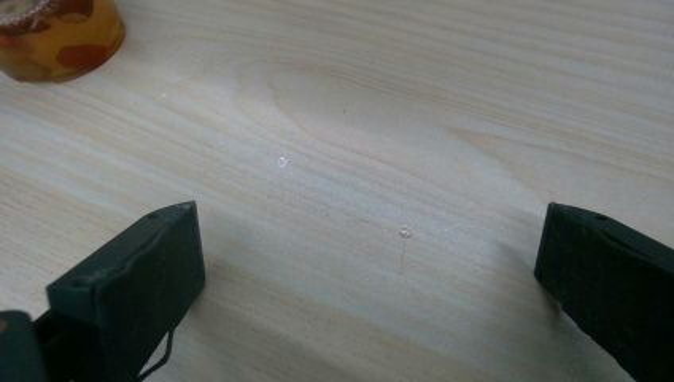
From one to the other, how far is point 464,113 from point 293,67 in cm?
6.6

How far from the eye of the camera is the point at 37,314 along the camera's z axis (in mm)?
88

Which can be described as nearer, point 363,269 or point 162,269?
point 162,269

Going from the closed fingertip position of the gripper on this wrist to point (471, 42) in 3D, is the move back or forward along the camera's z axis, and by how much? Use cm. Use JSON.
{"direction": "forward", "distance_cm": 2.6}

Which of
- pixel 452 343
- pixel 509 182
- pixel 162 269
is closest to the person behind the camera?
pixel 162 269

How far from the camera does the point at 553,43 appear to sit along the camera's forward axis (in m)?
0.137

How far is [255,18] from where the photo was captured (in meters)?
0.146

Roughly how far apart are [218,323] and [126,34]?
12.6 cm

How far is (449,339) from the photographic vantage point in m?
0.088

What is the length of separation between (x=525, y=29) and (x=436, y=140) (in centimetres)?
7.1

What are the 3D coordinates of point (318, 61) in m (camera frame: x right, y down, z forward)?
(-0.007, -0.050, 0.134)

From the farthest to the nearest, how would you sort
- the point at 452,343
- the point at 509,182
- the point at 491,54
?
the point at 491,54
the point at 509,182
the point at 452,343

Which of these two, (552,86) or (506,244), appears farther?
(552,86)

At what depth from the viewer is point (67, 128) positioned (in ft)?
0.394

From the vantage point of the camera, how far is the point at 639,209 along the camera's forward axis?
10.4 centimetres

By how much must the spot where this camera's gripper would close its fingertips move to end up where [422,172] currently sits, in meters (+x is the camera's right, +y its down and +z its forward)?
(0.019, -0.012, -0.002)

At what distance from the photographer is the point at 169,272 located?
6.8 cm

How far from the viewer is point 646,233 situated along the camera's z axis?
0.101 meters

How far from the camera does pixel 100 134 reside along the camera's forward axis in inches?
4.67

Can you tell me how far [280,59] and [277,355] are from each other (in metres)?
0.104

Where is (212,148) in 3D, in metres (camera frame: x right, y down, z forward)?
(-0.042, -0.014, 0.115)

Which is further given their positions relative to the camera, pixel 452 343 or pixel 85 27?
pixel 85 27

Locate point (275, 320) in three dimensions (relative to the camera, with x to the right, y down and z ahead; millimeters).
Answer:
(-16, 34, 91)

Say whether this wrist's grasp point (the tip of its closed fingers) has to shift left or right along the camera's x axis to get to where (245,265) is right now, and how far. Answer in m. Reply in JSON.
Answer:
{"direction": "left", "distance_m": 0.034}

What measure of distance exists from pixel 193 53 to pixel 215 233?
0.258 ft

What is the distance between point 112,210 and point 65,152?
0.031 metres

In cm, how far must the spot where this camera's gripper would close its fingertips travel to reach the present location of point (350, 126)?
3.0
